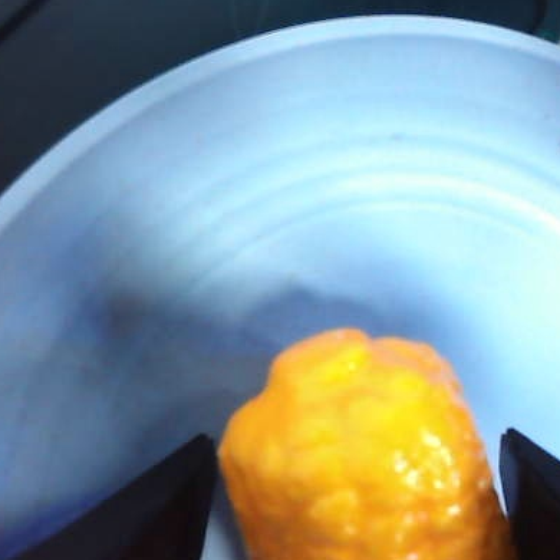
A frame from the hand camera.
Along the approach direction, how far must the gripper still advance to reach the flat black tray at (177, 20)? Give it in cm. 16 centimetres in the pointing direction.
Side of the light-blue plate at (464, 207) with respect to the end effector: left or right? The light-blue plate at (464, 207)? right.
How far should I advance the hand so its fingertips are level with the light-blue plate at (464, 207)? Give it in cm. The light-blue plate at (464, 207): 4 centimetres.
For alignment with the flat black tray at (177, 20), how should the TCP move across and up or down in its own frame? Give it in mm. Move the gripper 68 millimetres left and 81 millimetres up.
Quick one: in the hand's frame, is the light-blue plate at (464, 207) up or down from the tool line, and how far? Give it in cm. Go 4 centimetres up.
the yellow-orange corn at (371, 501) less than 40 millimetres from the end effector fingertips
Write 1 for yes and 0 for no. 1
